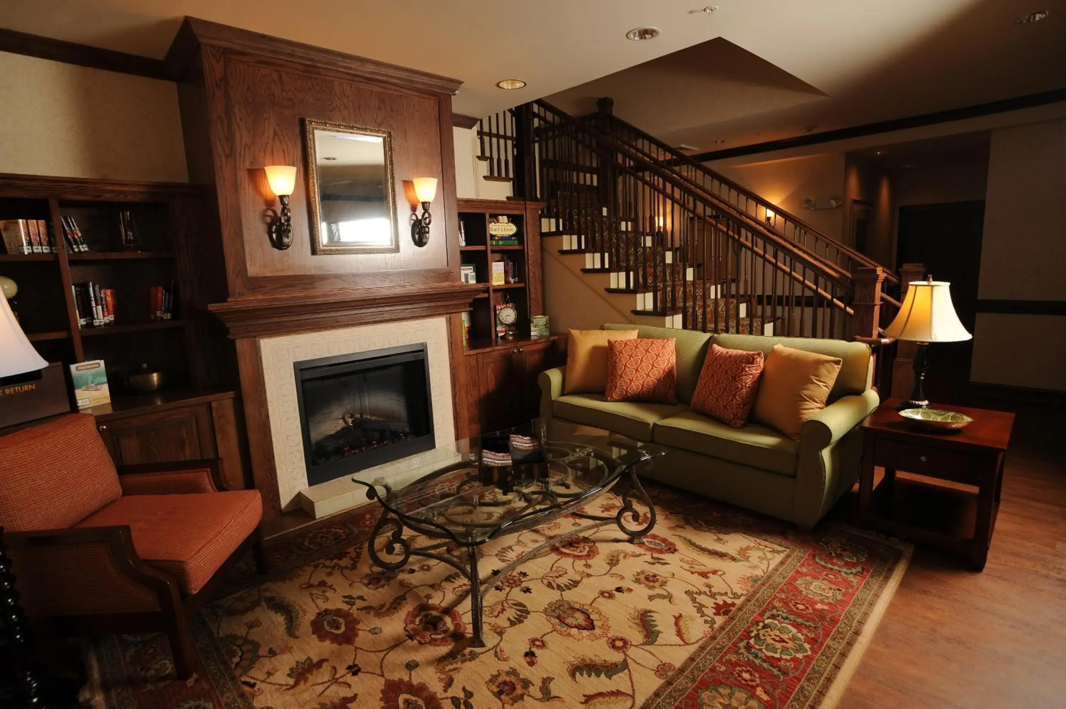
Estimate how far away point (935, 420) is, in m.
2.66
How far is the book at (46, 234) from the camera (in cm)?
288.7
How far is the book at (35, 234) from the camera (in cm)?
284.8
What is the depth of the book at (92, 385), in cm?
299.2
